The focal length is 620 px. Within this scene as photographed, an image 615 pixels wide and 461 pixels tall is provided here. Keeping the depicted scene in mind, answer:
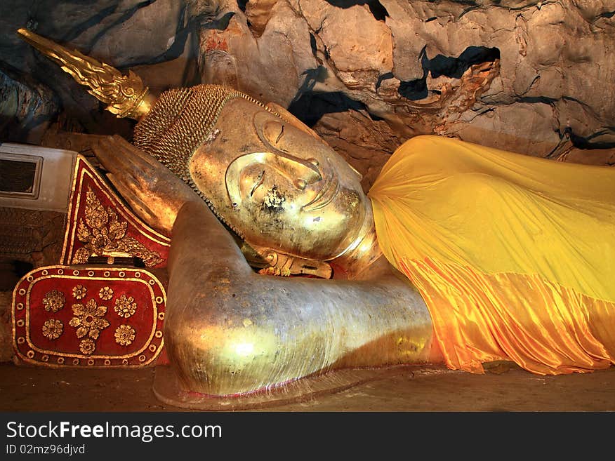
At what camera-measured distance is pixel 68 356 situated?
2158mm

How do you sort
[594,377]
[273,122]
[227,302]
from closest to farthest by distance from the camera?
[227,302] < [594,377] < [273,122]

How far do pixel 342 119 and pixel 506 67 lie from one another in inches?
41.7

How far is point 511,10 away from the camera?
10.3 feet

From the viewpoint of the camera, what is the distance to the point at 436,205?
8.91 ft

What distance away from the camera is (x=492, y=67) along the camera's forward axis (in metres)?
3.44

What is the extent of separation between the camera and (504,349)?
2428mm

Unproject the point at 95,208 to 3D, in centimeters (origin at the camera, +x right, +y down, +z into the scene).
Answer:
(-85, -9, 248)

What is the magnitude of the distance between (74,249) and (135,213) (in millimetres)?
276

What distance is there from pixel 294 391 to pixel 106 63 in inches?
75.5

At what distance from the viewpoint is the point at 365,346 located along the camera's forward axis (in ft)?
7.13

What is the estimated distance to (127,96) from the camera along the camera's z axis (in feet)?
9.09

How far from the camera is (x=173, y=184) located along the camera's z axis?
255cm

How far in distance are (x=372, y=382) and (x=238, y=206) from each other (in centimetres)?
96

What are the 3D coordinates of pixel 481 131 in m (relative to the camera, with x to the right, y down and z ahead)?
(1.06, -0.60, 3.75)

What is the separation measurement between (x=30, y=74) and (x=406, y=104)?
6.65ft

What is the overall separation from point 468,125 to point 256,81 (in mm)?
1318

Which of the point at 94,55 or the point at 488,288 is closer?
the point at 488,288

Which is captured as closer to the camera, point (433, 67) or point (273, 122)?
point (273, 122)

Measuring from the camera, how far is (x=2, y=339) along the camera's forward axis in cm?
216

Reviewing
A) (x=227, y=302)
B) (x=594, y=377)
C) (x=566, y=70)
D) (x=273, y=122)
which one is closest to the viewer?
(x=227, y=302)

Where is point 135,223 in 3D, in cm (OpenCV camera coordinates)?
(-70, -3, 250)
